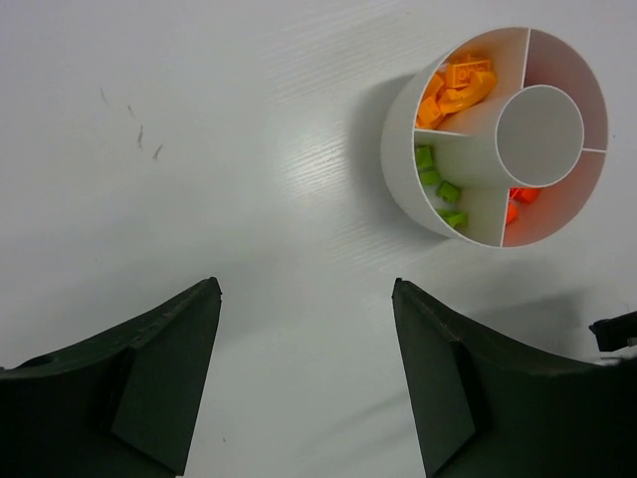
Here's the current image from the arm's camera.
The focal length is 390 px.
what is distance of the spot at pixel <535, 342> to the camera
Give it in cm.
Approximately 39.6cm
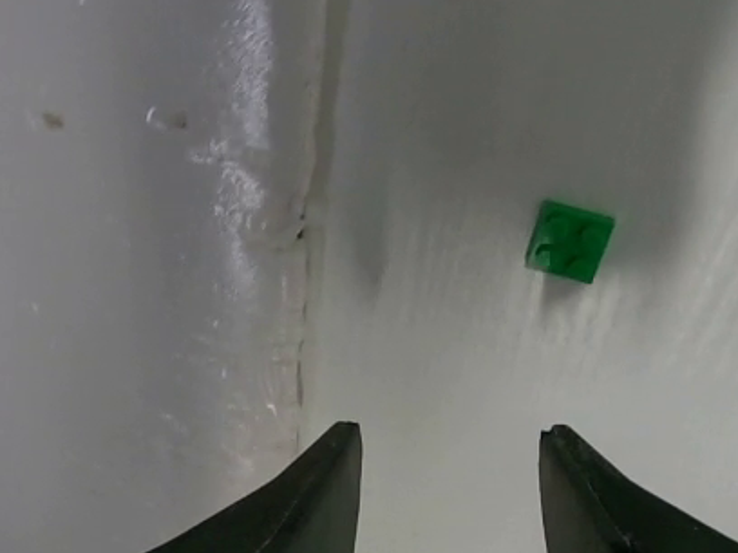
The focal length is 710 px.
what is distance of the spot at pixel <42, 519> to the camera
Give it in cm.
Approximately 24.0cm
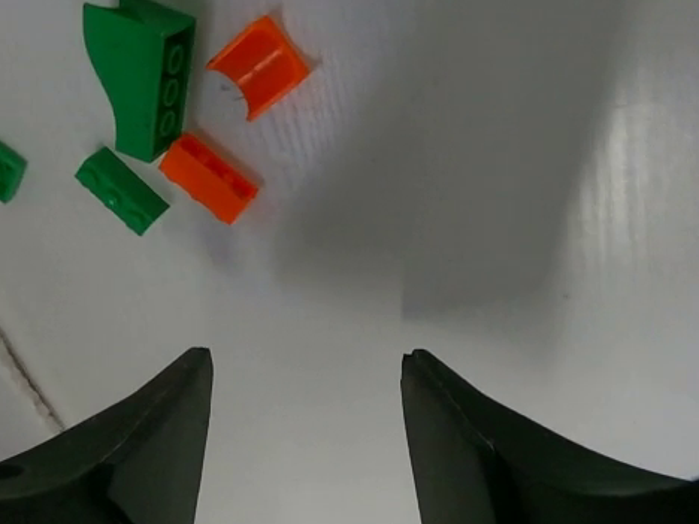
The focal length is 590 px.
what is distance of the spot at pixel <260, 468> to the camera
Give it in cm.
Approximately 21.7cm
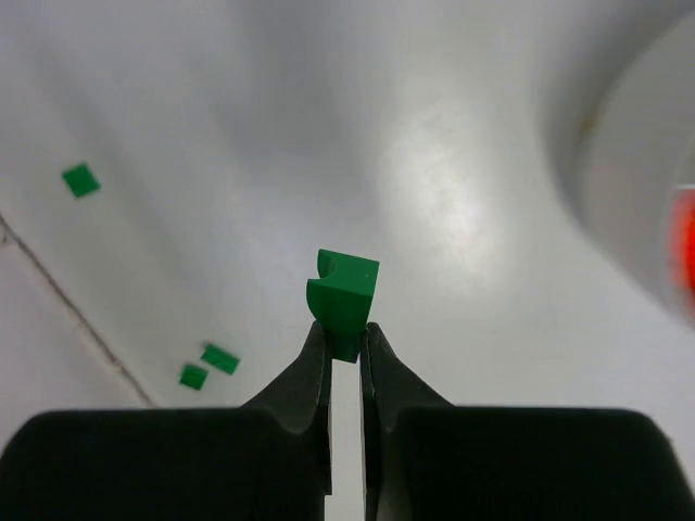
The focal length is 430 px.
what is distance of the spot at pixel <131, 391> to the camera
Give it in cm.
Approximately 29.5cm
